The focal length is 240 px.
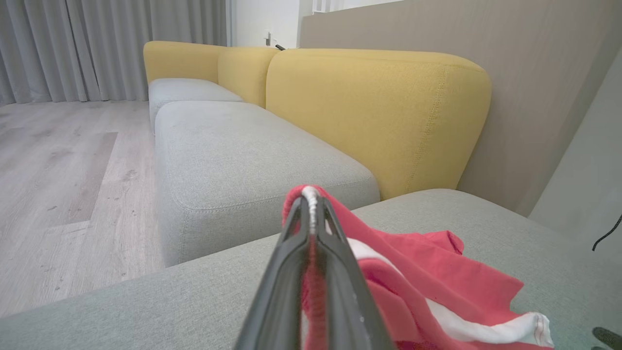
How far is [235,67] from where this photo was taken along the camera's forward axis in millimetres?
1840

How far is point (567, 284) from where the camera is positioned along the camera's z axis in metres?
0.32

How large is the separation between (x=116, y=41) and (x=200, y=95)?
2012mm

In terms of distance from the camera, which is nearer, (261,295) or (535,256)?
(261,295)

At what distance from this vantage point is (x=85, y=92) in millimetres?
2537

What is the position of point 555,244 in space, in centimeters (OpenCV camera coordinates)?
(44.8, 10.8, 41.3)

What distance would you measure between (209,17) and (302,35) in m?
2.04

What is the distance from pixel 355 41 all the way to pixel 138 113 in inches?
86.16

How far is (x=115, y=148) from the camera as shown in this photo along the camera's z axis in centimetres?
149.9

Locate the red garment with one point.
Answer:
(437,282)

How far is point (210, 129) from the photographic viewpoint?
2.665 ft

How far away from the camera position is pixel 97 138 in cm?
161.3

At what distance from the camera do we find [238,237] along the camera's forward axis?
490mm

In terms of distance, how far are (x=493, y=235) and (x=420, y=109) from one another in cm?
36.9

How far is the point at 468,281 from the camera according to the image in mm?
235

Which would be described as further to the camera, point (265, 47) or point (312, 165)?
point (265, 47)

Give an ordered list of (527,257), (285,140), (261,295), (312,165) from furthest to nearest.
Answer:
(285,140) → (312,165) → (527,257) → (261,295)

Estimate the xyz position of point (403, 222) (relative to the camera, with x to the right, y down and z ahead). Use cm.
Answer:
(16.3, 6.5, 41.8)
